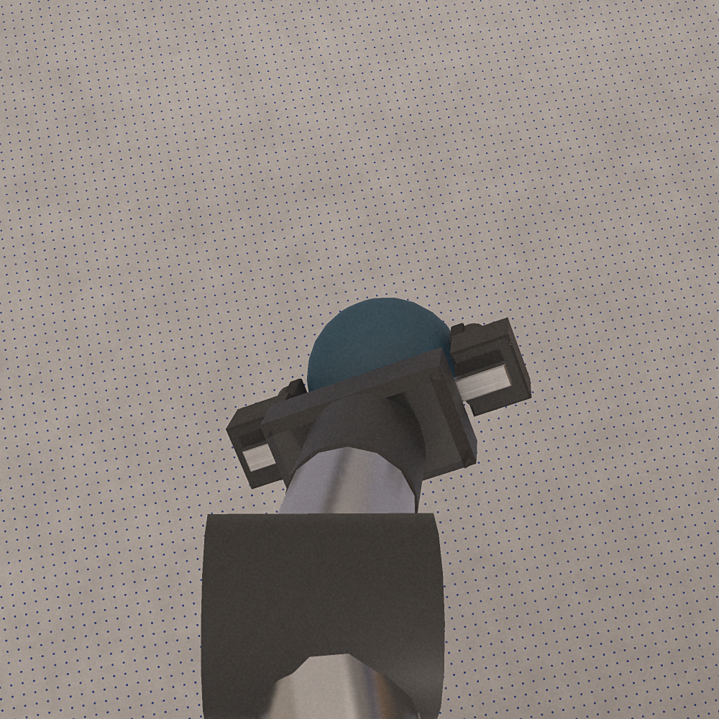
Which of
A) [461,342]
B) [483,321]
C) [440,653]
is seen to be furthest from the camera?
[483,321]

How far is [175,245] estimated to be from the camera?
1.564 m

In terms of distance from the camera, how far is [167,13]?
168.4cm

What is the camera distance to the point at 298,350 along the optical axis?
1.524m

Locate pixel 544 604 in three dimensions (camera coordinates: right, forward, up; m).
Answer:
(0.210, 1.431, -0.278)

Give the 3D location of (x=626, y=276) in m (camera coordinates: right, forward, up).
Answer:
(0.335, 1.583, 0.104)

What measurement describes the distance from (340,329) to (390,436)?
109 millimetres

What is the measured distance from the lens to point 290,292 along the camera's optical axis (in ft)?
5.085

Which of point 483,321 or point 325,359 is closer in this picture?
point 325,359

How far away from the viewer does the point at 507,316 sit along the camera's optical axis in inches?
61.21

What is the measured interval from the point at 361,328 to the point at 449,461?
3.22 inches

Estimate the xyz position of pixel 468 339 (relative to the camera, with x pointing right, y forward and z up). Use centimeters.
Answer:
(4.2, 48.4, 0.8)

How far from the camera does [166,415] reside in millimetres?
1485

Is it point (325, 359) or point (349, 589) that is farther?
point (325, 359)

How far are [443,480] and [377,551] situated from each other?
1.169 metres

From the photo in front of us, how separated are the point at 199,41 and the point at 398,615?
4.808 feet

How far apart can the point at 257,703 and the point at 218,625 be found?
23 mm

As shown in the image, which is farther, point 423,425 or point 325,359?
point 325,359

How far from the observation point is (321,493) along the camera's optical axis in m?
0.359

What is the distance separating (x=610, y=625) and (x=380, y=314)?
100.9cm

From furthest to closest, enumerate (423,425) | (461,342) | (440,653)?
(461,342), (423,425), (440,653)

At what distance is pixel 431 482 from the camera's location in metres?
1.474

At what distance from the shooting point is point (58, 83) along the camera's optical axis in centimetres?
163.7
